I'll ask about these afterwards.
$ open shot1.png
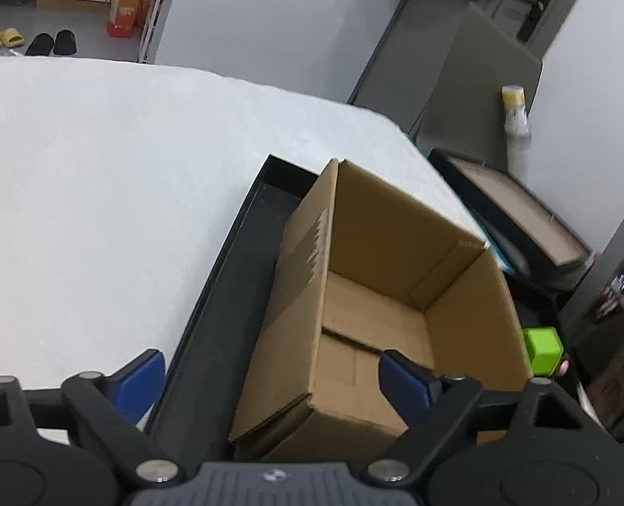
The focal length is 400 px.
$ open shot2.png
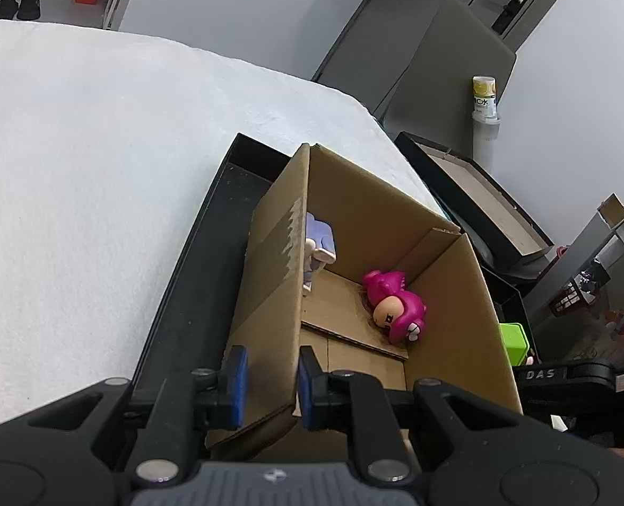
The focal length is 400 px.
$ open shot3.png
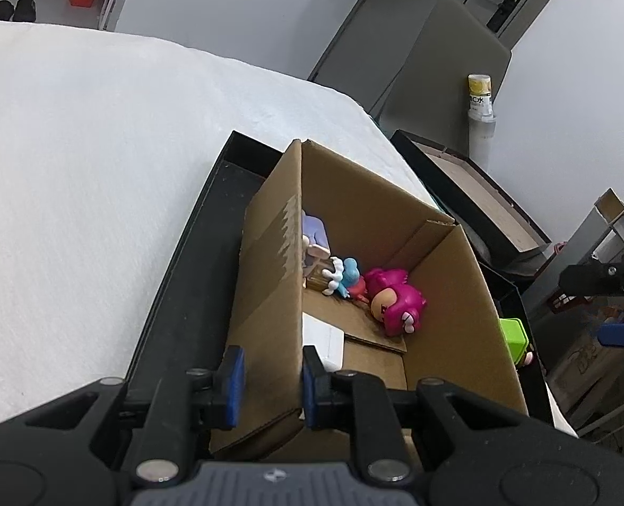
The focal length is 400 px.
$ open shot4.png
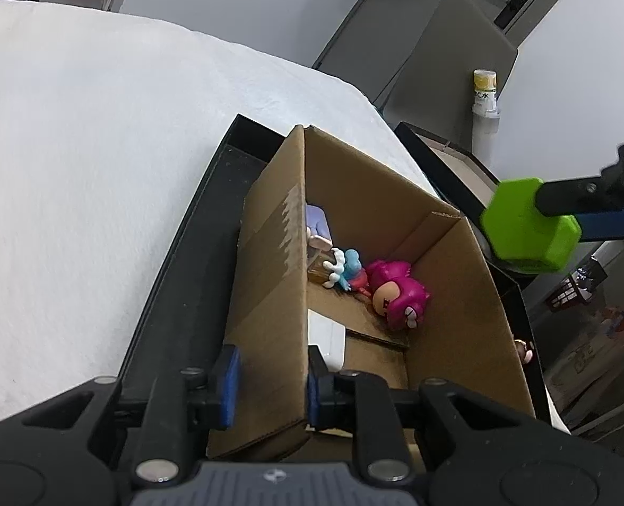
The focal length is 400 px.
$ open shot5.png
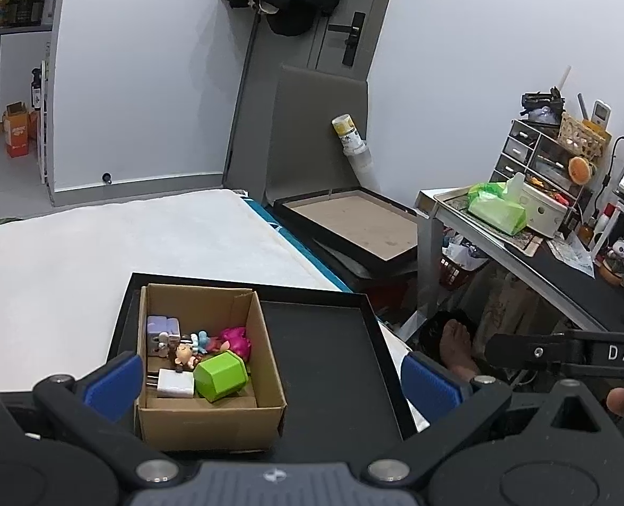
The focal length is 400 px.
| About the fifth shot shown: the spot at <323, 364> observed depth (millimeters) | 573 |
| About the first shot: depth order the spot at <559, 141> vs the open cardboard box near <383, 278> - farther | spot at <559, 141> |
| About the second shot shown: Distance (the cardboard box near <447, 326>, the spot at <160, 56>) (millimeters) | 486 |
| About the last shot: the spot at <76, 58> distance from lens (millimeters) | 1231 |
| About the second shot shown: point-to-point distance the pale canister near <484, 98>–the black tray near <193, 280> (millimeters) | 929 |
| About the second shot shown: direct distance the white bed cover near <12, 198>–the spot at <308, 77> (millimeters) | 1641 |
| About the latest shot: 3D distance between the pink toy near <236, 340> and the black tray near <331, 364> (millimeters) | 156 |
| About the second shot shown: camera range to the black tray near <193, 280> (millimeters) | 259 |
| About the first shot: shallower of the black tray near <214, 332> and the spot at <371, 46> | black tray near <214, 332> |
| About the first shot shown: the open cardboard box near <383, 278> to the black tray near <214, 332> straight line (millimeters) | 154 |
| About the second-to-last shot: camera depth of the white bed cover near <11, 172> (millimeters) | 212 |
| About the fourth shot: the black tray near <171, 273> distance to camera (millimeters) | 235 |
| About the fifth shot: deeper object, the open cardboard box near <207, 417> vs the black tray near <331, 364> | black tray |
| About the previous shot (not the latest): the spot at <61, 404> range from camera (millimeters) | 70 |
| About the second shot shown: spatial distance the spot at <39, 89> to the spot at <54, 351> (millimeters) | 289 |
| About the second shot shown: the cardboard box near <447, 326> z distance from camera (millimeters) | 281 |
